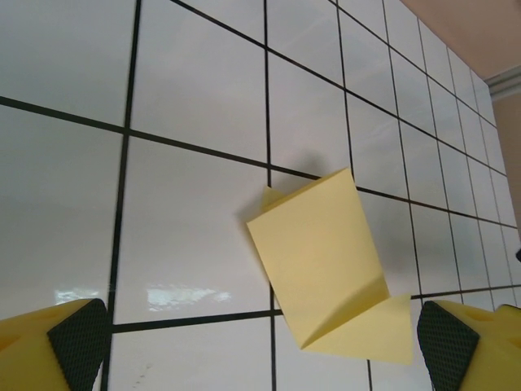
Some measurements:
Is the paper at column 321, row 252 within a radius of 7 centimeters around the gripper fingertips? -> No.
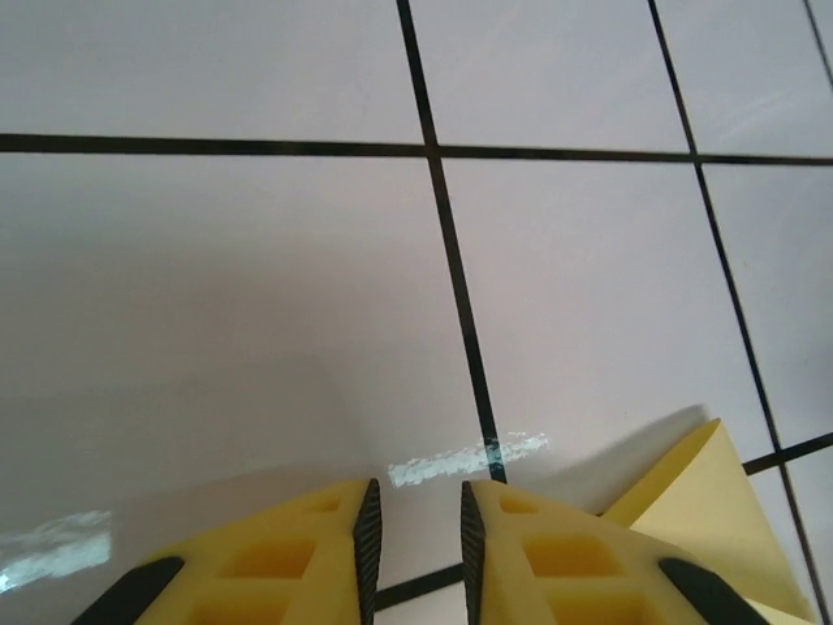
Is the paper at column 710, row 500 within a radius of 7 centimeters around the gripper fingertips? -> No.
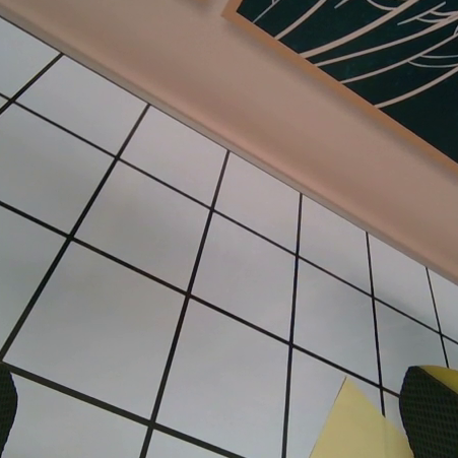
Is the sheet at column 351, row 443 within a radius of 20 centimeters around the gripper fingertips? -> No.
